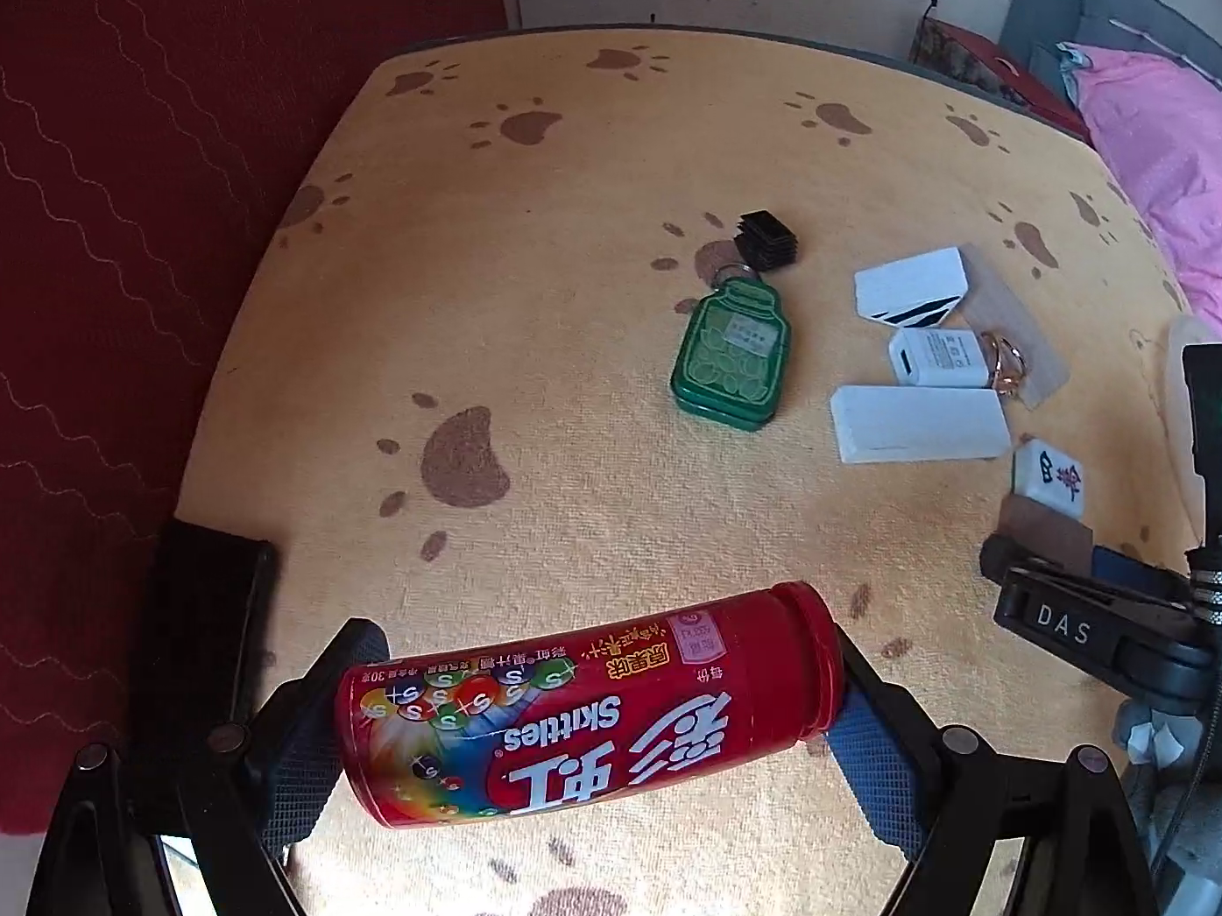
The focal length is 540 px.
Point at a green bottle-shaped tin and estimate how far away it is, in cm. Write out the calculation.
Location: (733, 352)
Edges: (685, 335), (784, 365)
Apparent span = √((784 − 685)² + (365 − 335)²) = 103 px
Real span ≈ 4.2 cm
Distance from the camera = focal length × real span / apparent span = 540 × 4.2 / 103 = 22.0 cm
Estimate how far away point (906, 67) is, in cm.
34.4
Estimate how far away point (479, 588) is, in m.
0.20
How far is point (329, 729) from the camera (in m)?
0.08
